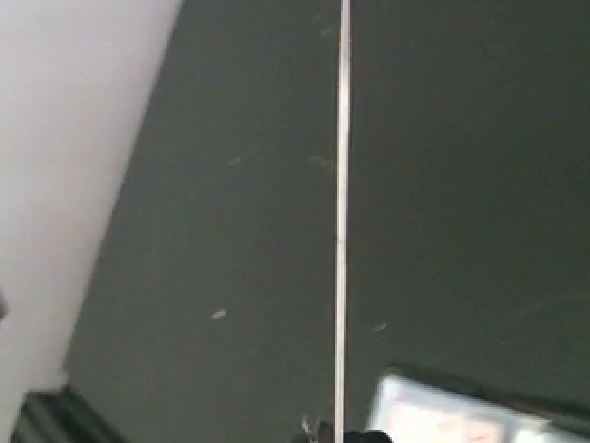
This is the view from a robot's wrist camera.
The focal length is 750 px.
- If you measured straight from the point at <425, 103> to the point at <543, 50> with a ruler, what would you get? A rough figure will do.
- 0.07m
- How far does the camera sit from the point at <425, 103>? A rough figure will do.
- 0.39m
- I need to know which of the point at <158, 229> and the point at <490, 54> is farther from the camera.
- The point at <158, 229>
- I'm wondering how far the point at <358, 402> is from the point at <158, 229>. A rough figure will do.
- 0.30m
